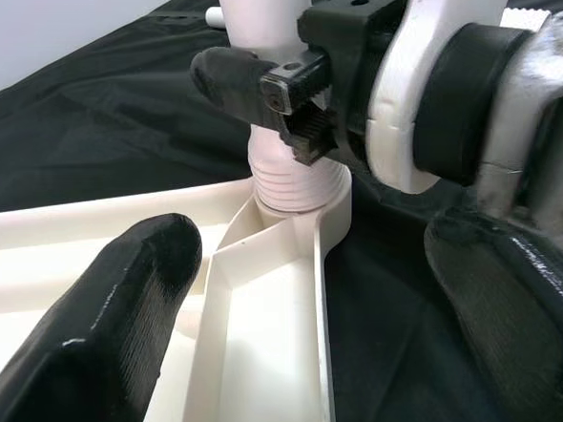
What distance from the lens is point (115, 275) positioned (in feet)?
0.219

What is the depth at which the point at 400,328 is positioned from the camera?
19.0cm

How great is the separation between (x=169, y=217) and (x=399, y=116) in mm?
66

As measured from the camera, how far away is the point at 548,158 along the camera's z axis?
0.089 m

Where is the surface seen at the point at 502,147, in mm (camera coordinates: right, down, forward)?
(54, -16, 96)

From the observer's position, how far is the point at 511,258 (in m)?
0.069

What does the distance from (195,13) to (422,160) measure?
2.210 feet

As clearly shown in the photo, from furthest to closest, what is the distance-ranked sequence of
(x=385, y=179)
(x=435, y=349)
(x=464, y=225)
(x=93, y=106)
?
(x=93, y=106) > (x=435, y=349) > (x=385, y=179) > (x=464, y=225)

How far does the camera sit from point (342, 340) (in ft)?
0.630

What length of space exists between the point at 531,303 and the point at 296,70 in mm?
85

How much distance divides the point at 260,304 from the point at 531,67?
15.8cm

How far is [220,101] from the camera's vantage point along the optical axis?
0.529 ft

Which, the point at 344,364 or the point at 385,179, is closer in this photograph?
the point at 385,179

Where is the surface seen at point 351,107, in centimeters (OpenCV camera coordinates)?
(2.1, -3.1, 11.6)

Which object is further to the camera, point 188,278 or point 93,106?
point 93,106

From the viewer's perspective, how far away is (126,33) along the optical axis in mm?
661

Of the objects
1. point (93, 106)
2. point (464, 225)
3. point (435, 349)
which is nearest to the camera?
point (464, 225)

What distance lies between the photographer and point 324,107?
12.6cm

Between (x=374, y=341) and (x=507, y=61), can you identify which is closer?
(x=507, y=61)

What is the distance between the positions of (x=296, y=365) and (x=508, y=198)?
0.119m

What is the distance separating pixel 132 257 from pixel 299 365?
128 mm

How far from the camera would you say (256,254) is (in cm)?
21.2

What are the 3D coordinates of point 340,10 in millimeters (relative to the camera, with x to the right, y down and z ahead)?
(17, -59, 113)
